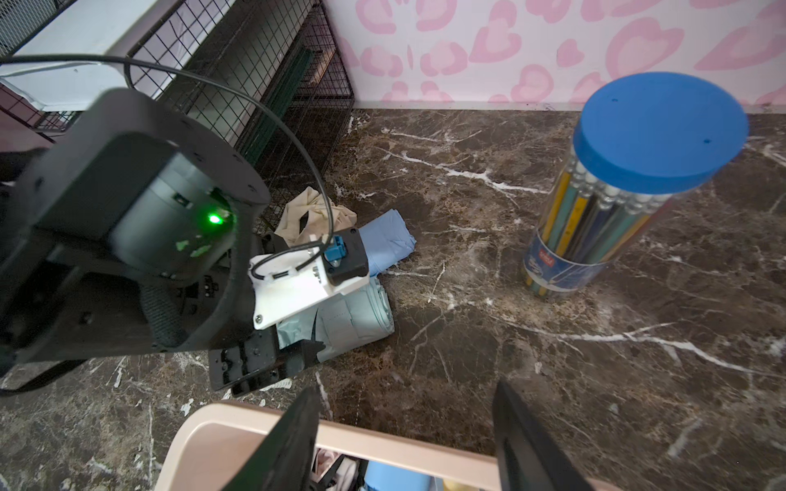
The blue lid at (660, 127) lies at roughly 5.4 in from the camera.
For the fingers to point right at the blue lid at (660, 127), the wrist-cam view says move up.
To bring the tool in line with the blue lid at (660, 127), nudge it right.
